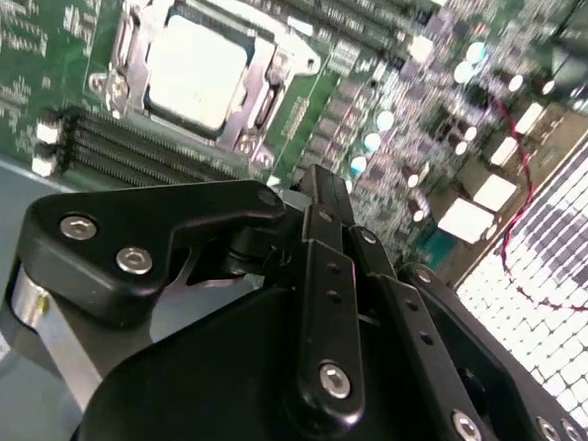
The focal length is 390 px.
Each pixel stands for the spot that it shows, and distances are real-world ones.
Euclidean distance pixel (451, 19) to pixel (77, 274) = 0.185 meters
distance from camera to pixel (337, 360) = 0.068 meters
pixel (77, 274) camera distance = 0.068 meters
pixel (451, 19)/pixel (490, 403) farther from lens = Pixel (451, 19)
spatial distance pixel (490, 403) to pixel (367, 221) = 0.146 meters
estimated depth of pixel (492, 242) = 0.193 meters
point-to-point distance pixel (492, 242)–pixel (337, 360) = 0.155 meters
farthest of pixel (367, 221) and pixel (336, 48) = Pixel (367, 221)
